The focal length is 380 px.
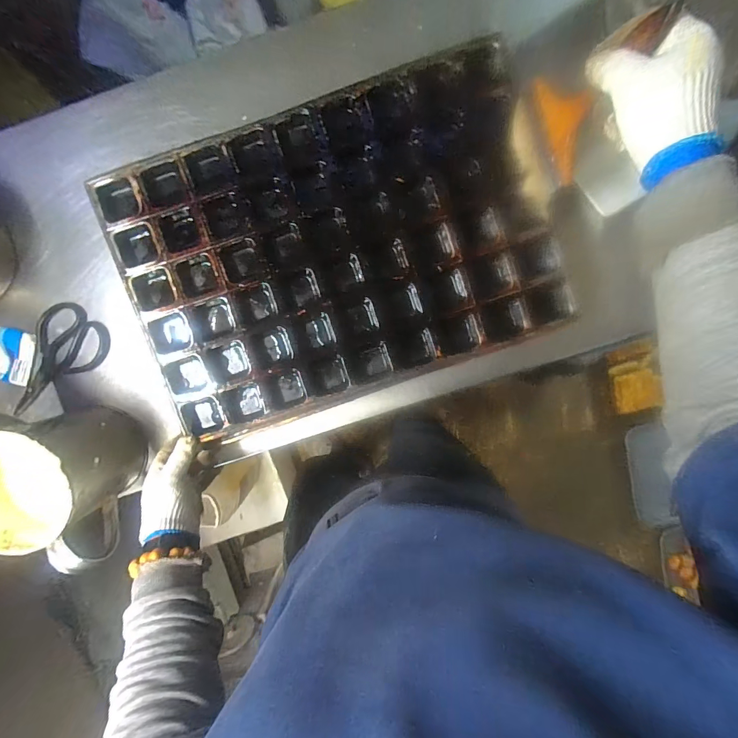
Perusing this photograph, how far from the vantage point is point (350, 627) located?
0.848ft

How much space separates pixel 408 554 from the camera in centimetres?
31.1

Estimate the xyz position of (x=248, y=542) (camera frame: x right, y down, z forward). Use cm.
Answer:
(-42.6, 61.1, 132.9)

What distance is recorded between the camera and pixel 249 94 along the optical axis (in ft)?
2.13

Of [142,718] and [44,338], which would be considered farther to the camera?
[44,338]

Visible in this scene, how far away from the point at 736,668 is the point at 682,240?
11.99 inches

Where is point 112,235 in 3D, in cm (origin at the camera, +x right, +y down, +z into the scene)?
(-35.2, -18.3, 51.8)

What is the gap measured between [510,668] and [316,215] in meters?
0.52

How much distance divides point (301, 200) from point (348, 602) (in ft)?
1.58

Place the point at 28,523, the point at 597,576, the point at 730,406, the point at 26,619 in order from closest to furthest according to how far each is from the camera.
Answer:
the point at 597,576 < the point at 730,406 < the point at 28,523 < the point at 26,619

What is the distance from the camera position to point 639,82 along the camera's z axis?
324 millimetres

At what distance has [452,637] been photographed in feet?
0.73

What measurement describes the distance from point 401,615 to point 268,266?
1.475 feet

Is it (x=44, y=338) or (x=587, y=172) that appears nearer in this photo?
(x=587, y=172)

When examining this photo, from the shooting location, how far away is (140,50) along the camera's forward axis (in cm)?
155.7

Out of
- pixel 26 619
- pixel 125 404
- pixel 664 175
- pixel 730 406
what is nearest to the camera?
pixel 730 406

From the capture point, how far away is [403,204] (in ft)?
1.70

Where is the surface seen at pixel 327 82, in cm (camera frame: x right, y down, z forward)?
(-7.1, -49.2, 64.8)

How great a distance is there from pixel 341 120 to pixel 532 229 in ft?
0.97

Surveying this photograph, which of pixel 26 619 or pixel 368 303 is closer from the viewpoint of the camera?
pixel 368 303

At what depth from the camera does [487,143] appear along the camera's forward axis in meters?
0.51

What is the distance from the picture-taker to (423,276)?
527 millimetres

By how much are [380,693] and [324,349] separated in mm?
415
